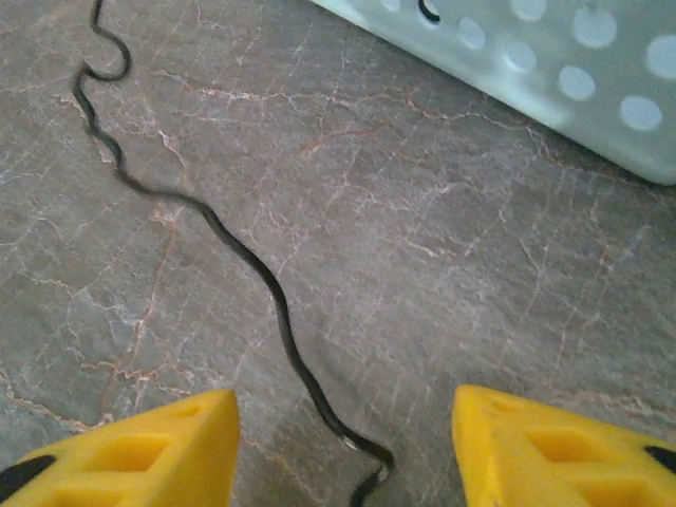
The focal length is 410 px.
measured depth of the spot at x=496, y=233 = 109 millimetres
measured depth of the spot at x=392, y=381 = 103 millimetres
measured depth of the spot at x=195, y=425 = 73 millimetres
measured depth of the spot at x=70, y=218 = 154 millimetres
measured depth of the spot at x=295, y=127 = 141 millimetres
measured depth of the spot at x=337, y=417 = 103 millimetres
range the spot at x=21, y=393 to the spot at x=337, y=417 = 106 millimetres
